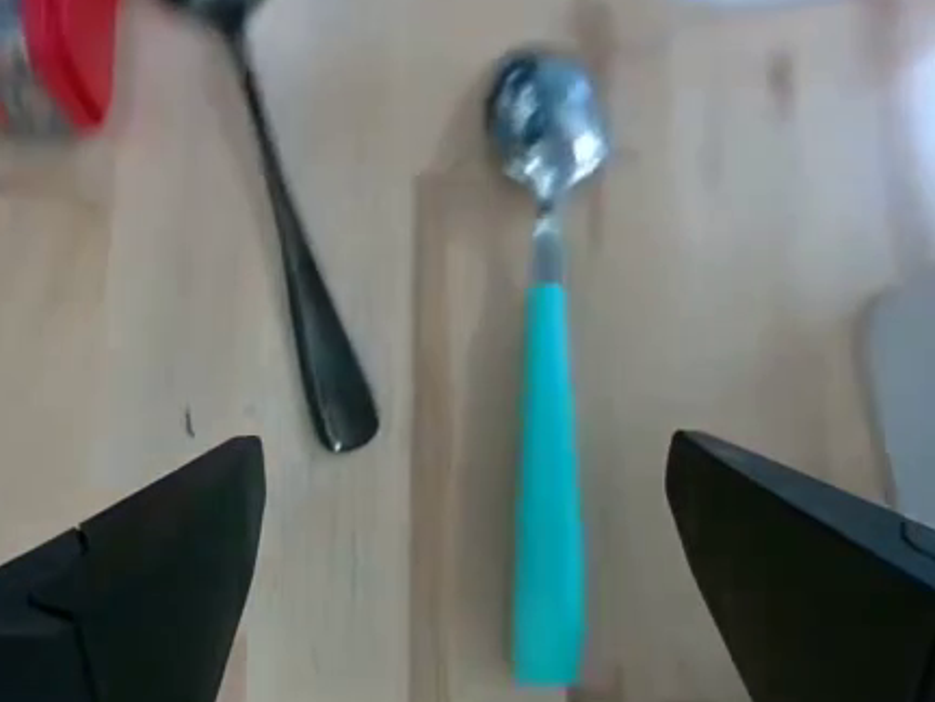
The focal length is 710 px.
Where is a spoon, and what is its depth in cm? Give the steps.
Location: (546, 131)
Edges: (543, 53), (575, 681)
Apparent span = √((575 - 543)² + (681 - 53)²) = 629 px
Physical span ≈ 19.0 cm
Depth = focal length · physical span / apparent span = 710 · 19.0 / 629 = 21.4 cm
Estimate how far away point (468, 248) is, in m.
0.216
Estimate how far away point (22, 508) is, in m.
0.188
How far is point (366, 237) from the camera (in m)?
0.213
